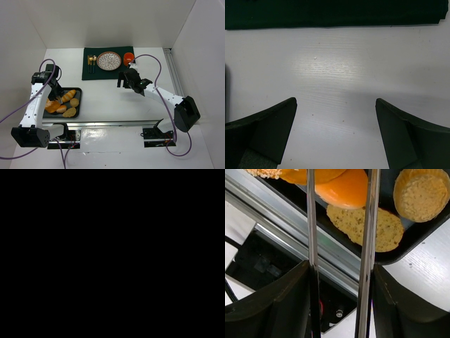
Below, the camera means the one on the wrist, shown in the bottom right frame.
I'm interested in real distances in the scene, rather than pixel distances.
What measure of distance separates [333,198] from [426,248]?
6.08 inches

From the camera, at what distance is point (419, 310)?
0.07m

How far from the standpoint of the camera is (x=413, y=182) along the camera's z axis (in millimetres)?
249

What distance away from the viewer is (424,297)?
377 mm

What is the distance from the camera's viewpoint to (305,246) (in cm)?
37.5

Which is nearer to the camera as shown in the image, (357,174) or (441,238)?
(357,174)

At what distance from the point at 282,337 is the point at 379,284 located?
4.4cm

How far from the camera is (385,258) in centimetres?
32.3

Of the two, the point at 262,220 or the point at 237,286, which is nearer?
the point at 262,220

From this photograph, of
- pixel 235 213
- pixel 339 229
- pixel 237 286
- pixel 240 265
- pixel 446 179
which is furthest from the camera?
pixel 237 286

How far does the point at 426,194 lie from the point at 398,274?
0.14 m

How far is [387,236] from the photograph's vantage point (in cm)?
29.8

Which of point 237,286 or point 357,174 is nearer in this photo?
point 357,174

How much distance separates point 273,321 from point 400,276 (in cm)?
30.6

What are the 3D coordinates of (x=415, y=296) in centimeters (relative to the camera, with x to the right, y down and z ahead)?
(3.0, 1.6, 9.1)

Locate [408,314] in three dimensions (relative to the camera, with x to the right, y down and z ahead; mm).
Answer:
(20, 17, 68)

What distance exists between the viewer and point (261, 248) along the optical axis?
0.37m

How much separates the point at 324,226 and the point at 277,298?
0.23 metres

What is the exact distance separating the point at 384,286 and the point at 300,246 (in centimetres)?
28.3

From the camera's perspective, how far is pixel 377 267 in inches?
5.24

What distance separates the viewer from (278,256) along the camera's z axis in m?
0.37

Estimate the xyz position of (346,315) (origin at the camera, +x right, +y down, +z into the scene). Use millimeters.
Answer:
(16, 103, 417)

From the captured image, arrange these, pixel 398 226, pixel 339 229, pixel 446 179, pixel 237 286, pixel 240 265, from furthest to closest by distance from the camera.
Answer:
pixel 237 286
pixel 240 265
pixel 339 229
pixel 398 226
pixel 446 179
